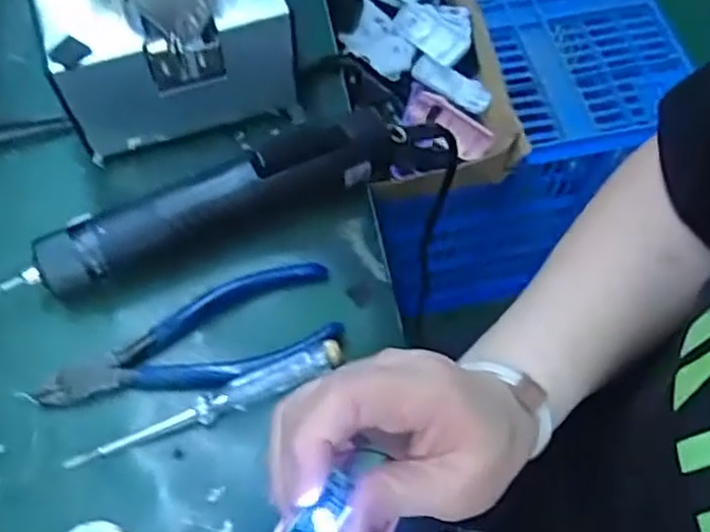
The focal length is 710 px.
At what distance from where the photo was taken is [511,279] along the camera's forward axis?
3.862 feet

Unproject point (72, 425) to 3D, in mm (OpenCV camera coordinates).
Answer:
(-137, 78, 347)

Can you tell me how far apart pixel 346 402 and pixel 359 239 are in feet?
0.528

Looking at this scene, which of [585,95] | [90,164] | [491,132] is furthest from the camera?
[585,95]

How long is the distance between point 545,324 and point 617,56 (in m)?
0.668

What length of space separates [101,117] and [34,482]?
19.2 centimetres

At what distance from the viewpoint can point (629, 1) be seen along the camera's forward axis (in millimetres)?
952

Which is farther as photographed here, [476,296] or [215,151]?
[476,296]

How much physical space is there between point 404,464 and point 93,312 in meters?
0.189

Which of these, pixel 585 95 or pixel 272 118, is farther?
pixel 585 95

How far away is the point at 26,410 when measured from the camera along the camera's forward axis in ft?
1.136

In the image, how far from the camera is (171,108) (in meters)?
0.402

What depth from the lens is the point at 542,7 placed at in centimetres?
96.2

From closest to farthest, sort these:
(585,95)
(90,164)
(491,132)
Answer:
(90,164) → (491,132) → (585,95)

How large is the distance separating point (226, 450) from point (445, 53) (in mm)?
613

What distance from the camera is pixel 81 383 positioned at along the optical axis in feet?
1.153

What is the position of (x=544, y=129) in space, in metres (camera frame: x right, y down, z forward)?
(0.231, -0.166, 0.869)

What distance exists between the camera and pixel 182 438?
0.349m

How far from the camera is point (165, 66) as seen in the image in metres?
0.366

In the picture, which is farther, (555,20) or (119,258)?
(555,20)

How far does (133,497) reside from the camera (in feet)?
1.104

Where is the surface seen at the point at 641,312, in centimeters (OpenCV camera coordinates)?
(14.5, 2.3, 36.1)

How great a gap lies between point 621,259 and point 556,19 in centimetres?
66.2
